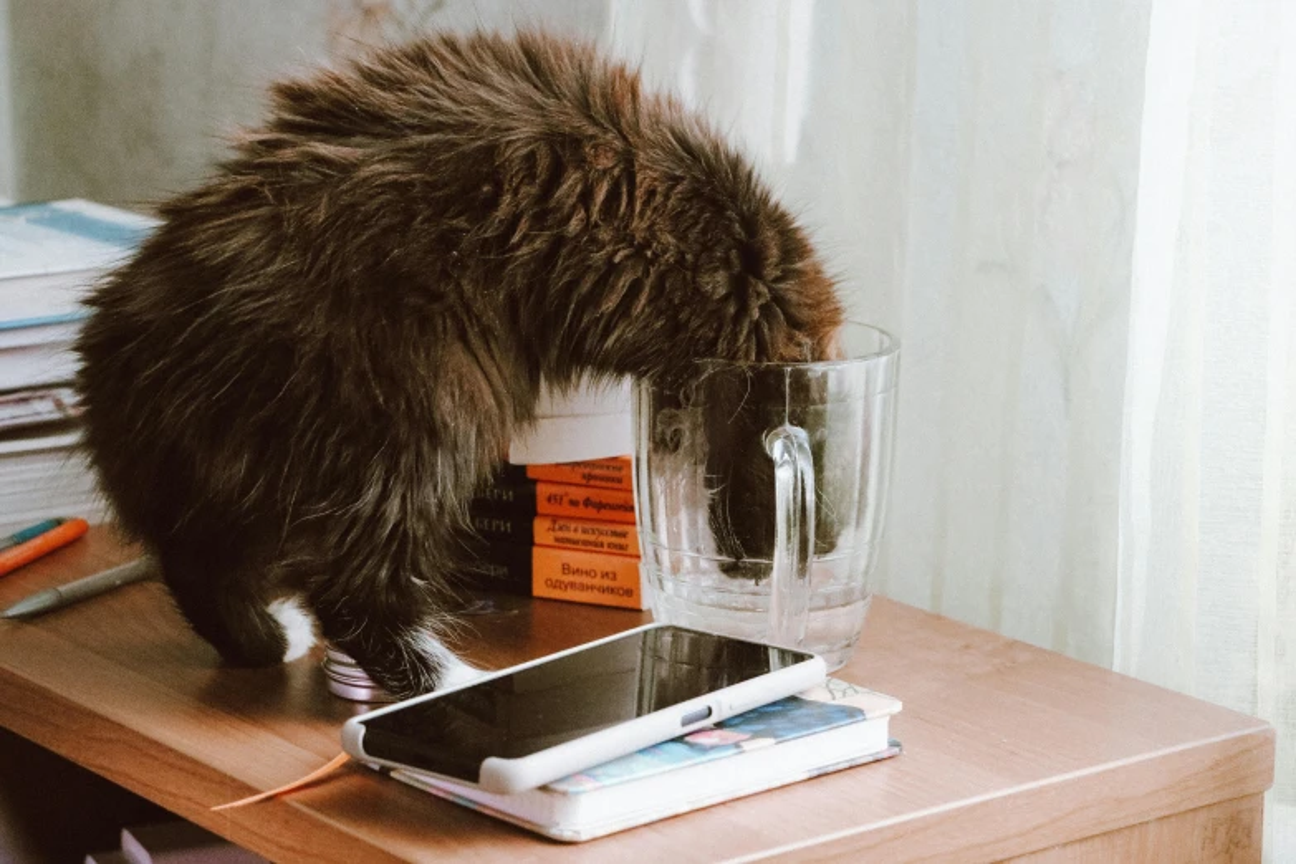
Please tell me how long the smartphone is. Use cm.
13.8 centimeters
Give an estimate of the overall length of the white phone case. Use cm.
13.2 centimeters
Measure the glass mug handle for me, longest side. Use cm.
6.9 centimeters
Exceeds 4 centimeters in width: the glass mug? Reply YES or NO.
YES
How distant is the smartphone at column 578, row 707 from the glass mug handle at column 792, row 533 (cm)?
10.1 centimeters
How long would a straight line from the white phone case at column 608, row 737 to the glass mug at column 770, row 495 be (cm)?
12.7 centimeters
